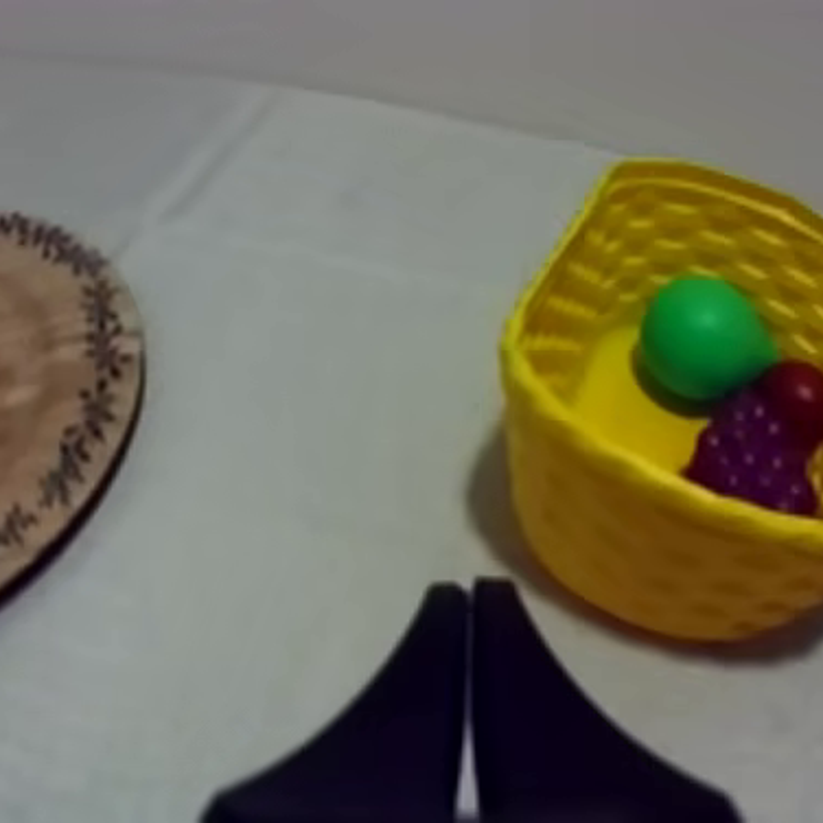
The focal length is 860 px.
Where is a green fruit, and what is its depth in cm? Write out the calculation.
Pixel: (701, 335)
Edge pixels: (642, 368), (755, 306)
Span in pixels = √((755 − 642)² + (368 − 306)²) = 129 px
Real span ≈ 6.7 cm
Depth = focal length × real span / span in pixels = 860 × 6.7 / 129 = 44.7 cm
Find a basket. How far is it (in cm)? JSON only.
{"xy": [664, 537], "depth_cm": 28.9}
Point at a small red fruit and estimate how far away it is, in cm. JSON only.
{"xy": [802, 399], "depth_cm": 40.1}
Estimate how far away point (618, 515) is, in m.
0.292
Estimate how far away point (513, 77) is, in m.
0.610
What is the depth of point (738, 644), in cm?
35.4
